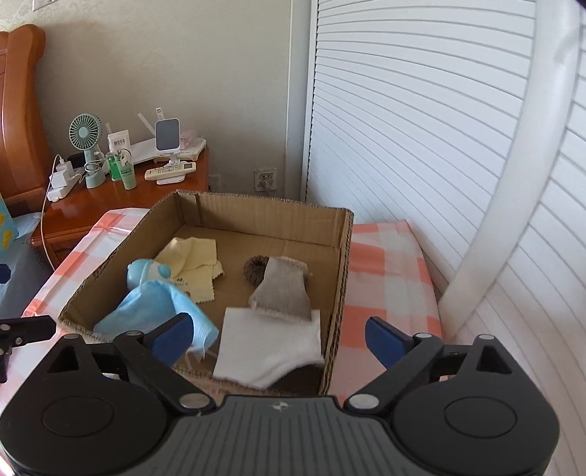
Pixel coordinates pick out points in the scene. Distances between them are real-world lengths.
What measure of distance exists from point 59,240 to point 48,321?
0.524 metres

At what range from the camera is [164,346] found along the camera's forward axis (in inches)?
4.17

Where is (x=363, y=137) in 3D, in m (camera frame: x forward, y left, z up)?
(0.568, -0.150, 0.212)

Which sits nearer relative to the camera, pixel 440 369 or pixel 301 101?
pixel 440 369

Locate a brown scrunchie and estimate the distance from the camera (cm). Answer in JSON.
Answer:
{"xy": [254, 268], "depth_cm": 33.2}

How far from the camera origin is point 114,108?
28.46 inches

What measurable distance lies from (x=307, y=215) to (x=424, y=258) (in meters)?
0.205

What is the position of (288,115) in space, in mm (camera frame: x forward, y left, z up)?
(893, 13, 406)

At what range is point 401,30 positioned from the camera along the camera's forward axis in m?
0.356

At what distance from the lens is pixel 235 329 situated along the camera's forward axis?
0.864 feet

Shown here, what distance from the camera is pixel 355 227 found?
18.42 inches

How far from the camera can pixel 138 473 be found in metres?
0.032

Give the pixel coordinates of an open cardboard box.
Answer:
[342, 253]

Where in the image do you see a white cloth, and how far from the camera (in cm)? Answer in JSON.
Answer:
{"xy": [269, 344], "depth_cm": 25.5}

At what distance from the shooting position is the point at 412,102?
387 millimetres

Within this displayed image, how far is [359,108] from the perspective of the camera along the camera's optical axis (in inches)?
22.01

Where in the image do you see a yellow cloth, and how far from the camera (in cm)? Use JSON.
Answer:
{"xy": [192, 259], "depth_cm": 34.5}

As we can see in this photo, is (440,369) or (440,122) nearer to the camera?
(440,369)

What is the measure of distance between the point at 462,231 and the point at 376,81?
0.325 m

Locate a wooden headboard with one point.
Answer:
(9,111)

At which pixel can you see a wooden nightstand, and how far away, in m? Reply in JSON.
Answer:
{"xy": [144, 196], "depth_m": 0.616}

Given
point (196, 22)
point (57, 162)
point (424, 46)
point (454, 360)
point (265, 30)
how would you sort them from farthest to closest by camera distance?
point (265, 30) > point (196, 22) > point (57, 162) > point (424, 46) > point (454, 360)

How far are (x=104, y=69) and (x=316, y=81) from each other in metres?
0.662
